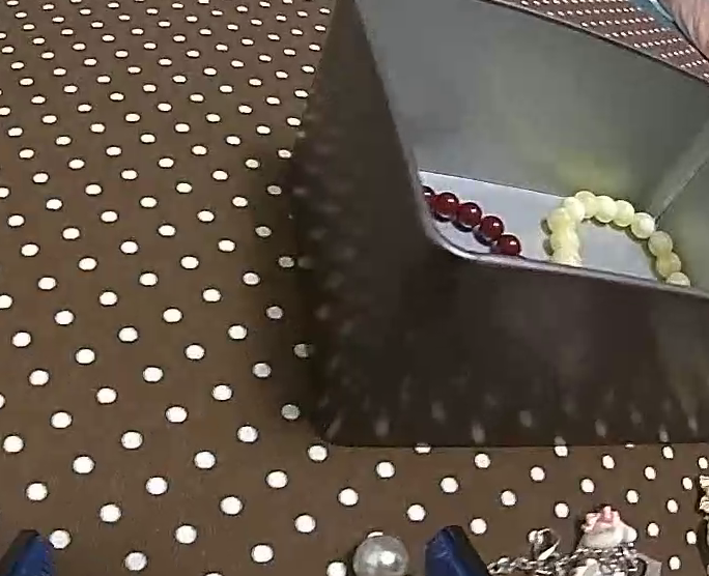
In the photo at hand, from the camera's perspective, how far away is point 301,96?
22.3 cm

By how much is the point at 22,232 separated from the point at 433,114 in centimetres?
12.4

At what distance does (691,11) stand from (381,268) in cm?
162.7

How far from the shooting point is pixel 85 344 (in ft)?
0.469

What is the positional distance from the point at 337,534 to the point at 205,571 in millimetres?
31

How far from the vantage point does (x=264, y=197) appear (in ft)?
0.617

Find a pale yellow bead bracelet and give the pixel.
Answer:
[615,234]

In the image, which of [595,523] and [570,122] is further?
[570,122]

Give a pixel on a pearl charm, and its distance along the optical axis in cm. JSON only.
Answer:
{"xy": [380, 563], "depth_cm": 13.0}

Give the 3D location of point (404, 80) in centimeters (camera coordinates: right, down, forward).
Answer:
(1.6, -6.0, 17.9)

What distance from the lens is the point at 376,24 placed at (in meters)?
0.162

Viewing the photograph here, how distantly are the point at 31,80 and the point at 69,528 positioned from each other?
156 millimetres

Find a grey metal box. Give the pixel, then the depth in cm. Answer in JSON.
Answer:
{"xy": [575, 365], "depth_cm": 12.8}

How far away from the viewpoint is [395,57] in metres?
0.172

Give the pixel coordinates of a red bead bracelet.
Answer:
(471, 221)

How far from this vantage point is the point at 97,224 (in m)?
0.165

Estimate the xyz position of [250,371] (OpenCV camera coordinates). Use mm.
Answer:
(-25, 20, 152)

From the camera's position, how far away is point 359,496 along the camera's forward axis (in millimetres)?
141

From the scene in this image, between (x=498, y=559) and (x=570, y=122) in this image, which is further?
(x=570, y=122)

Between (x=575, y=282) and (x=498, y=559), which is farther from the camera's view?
(x=498, y=559)

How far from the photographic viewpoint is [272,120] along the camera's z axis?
0.689 ft
